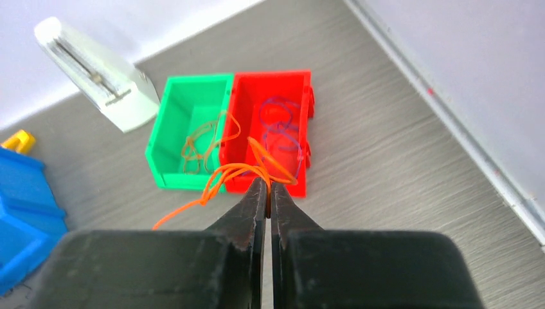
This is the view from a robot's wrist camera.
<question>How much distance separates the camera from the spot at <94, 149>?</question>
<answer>552mm</answer>
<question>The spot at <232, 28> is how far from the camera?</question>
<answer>591mm</answer>
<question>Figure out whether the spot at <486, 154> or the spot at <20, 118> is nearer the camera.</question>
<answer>The spot at <486, 154></answer>
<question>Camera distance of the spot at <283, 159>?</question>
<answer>447mm</answer>
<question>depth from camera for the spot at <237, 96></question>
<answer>424mm</answer>
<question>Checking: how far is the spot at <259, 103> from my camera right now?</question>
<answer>489mm</answer>
